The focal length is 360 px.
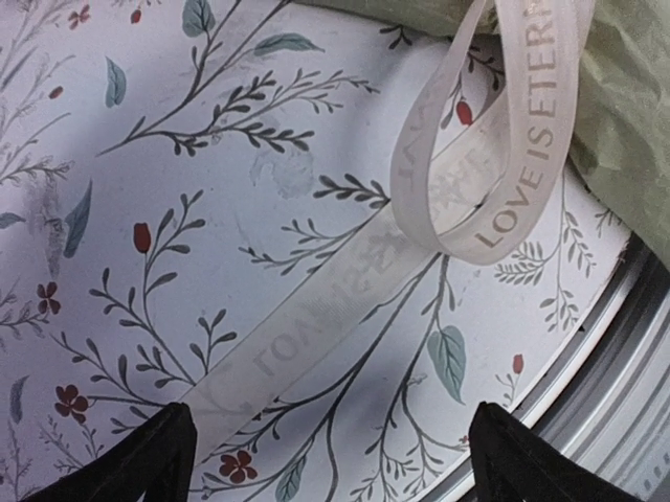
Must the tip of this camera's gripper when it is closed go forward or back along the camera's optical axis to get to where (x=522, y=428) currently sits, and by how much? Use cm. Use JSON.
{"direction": "back", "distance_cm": 2.1}

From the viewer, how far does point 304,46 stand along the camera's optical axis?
125 mm

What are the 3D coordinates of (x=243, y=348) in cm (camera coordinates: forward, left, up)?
(12.1, 3.1, -3.6)

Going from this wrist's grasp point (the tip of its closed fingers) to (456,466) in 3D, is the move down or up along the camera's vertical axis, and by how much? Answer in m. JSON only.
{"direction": "down", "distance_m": 0.042}

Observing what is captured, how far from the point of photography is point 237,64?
0.402 feet

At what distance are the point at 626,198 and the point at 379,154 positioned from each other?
0.336 feet

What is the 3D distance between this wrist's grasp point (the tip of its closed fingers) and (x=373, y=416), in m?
0.036

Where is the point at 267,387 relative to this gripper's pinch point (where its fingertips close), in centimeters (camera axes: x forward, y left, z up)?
(2.7, 2.4, 0.1)

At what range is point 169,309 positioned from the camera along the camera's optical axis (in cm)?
11.9

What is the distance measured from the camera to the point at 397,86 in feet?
0.415

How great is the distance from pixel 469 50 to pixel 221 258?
13.1cm

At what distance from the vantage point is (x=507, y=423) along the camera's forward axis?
7.6cm

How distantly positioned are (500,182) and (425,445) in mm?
108

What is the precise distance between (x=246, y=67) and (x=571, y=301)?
0.166m

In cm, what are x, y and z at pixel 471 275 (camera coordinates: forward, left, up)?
(12.7, -5.3, -1.1)

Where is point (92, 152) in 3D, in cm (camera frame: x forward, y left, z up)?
(11.8, 9.6, 3.8)

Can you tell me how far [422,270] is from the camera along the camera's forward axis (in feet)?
0.412

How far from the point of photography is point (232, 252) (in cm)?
12.1

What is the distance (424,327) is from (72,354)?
14.1cm

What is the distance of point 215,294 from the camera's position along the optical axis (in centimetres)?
12.1

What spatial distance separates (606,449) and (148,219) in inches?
9.71

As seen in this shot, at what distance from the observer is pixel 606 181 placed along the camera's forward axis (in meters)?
0.109
